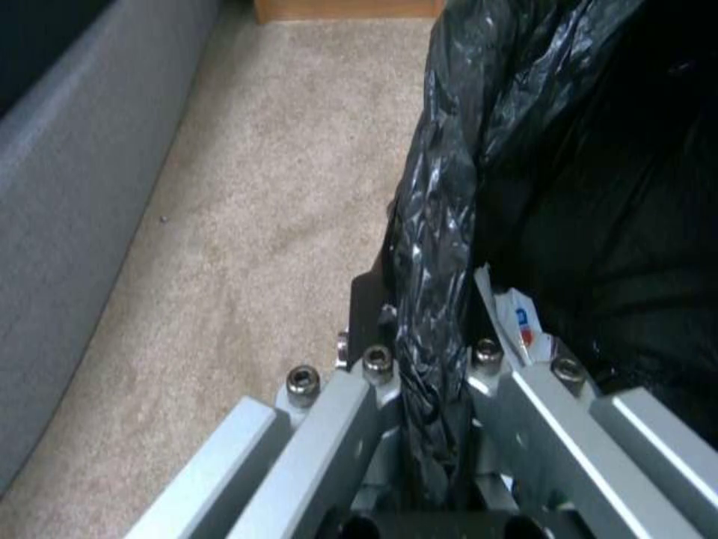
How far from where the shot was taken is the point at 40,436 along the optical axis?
40.4cm

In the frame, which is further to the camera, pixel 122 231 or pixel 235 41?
pixel 235 41

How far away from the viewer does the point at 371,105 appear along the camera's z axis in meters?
0.621

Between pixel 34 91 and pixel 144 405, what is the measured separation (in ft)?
0.927

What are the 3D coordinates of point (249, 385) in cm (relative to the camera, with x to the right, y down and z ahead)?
(-12.3, 9.4, 41.1)

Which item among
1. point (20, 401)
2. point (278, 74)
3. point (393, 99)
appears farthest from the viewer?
point (278, 74)

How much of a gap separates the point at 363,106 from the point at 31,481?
574mm

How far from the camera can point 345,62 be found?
0.689 m

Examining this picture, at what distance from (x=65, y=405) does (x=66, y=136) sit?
233 mm

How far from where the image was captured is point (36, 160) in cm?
37.6

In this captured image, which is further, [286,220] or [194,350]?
[286,220]

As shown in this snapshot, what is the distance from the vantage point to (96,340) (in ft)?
1.506

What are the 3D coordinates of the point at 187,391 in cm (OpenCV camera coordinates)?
(-19.6, 10.1, 41.5)

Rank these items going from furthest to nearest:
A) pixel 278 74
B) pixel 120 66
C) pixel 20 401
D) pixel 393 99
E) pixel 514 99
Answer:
pixel 278 74
pixel 393 99
pixel 120 66
pixel 20 401
pixel 514 99

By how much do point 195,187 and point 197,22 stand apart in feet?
1.004

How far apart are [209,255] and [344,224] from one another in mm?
191

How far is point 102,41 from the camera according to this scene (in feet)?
1.495

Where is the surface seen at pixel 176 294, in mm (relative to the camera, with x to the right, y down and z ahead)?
(-241, 20, 480)

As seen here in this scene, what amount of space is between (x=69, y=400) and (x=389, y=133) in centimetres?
50.6

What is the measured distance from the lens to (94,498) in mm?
372

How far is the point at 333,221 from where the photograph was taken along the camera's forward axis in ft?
1.670

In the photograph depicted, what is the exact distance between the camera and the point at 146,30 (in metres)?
0.534

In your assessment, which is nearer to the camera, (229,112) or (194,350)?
(194,350)
